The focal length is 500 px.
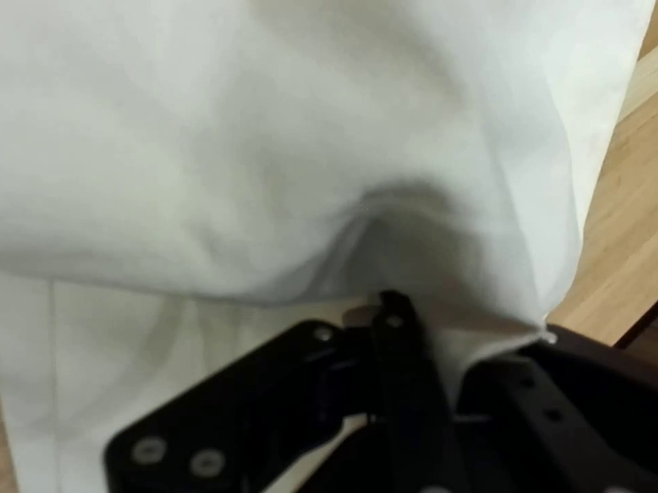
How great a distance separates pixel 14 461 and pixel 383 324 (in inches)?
4.94

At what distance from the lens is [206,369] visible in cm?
18.0

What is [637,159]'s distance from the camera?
29.7cm

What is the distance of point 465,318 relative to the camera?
0.412ft

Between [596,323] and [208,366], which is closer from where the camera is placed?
[208,366]

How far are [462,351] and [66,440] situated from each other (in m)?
0.131

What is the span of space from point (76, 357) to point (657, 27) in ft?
1.010

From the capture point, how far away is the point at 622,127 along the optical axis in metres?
0.276

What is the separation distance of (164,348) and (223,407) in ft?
0.278

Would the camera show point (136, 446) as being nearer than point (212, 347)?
Yes

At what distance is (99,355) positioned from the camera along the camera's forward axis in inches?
6.20

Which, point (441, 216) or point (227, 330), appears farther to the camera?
point (227, 330)

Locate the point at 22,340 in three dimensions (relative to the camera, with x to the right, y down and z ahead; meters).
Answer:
(-0.089, 0.027, 0.143)

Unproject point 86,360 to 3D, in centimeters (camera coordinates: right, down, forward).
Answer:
(-7.7, 3.6, 15.6)

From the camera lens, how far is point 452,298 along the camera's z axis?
0.434 feet

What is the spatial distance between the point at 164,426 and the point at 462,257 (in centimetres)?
8.0

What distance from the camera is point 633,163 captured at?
11.63 inches

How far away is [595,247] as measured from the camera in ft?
1.004

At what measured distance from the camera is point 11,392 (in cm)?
14.7

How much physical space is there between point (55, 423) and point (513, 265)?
0.146 meters

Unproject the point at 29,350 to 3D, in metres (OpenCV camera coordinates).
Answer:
(-0.088, 0.031, 0.146)

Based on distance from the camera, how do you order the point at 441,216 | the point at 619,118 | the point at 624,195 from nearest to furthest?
the point at 441,216 → the point at 619,118 → the point at 624,195

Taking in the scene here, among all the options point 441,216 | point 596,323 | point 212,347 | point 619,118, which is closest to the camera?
point 441,216
